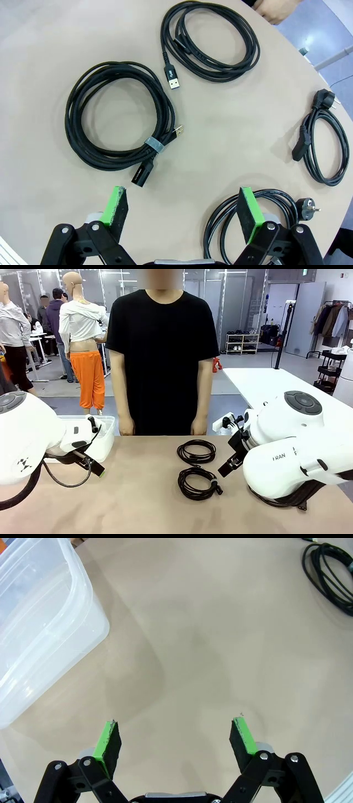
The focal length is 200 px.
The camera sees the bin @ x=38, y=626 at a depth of 0.273 metres.
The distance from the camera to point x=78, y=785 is 0.088 metres.
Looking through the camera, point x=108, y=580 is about 0.272 metres away.
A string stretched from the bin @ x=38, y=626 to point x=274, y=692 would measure 0.370 metres.
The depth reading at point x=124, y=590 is 0.266 metres.
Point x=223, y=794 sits 0.224 metres from the camera.
